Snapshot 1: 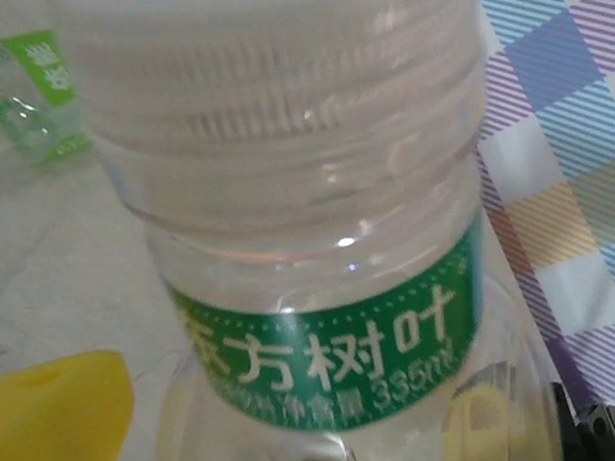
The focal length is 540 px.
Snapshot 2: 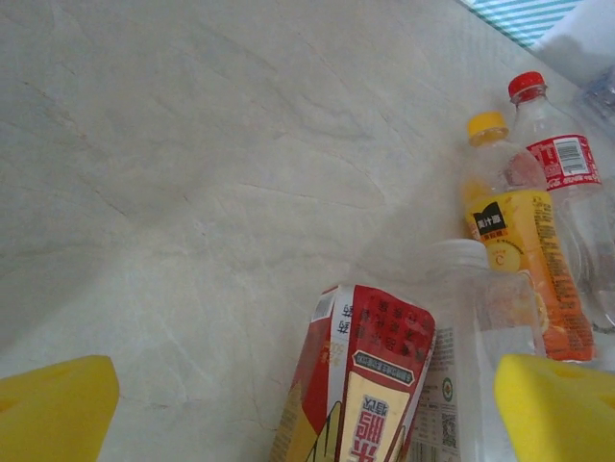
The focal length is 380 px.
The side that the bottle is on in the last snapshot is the right.
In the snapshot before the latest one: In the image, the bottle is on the left.
